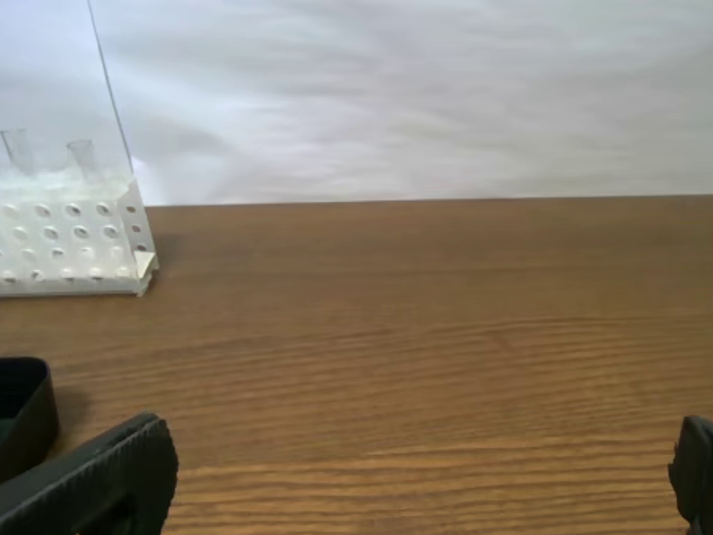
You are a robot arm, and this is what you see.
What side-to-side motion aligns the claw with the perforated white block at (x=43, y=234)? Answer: Left by 31.8 centimeters.
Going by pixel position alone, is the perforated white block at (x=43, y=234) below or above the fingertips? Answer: Above.
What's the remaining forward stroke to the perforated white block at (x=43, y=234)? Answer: 27.2 centimeters.
